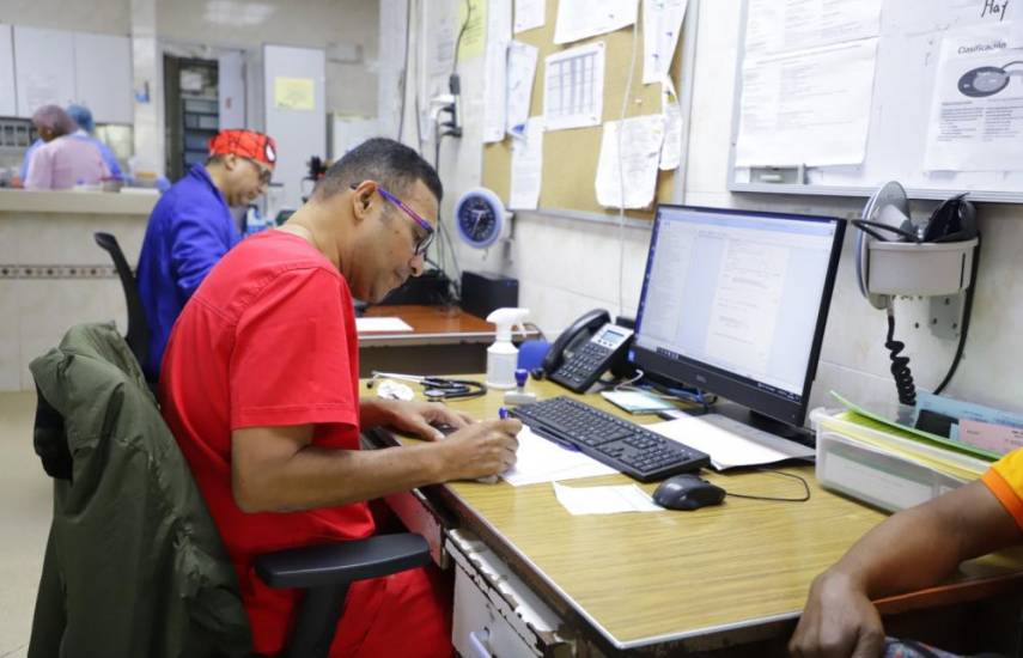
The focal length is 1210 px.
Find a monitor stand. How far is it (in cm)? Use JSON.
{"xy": [755, 422], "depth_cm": 203.2}
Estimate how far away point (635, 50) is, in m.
2.46
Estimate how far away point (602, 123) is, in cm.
260.0
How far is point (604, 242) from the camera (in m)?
2.64
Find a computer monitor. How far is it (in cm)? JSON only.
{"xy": [737, 305], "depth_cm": 193.7}
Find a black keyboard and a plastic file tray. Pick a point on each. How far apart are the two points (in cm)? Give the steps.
Black keyboard: pixel (610, 438), depth ≈ 187.4 cm
Plastic file tray: pixel (884, 464), depth ≈ 165.4 cm
Difference across the image ≈ 35.5 cm
Depth difference = 187.4 - 165.4 = 22.0 cm
Straight-line distance = sqrt(difference across the image^2 + depth difference^2) = sqrt(35.5^2 + 22.0^2) = 41.8 cm
